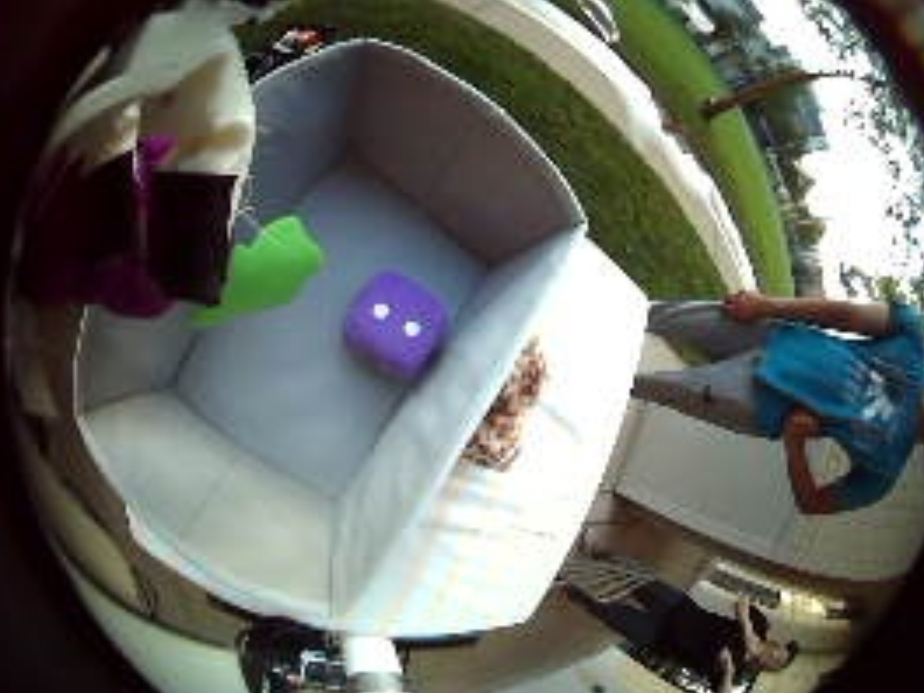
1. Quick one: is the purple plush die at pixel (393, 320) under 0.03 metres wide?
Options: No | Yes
No
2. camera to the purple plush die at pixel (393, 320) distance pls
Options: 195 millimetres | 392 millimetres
195 millimetres
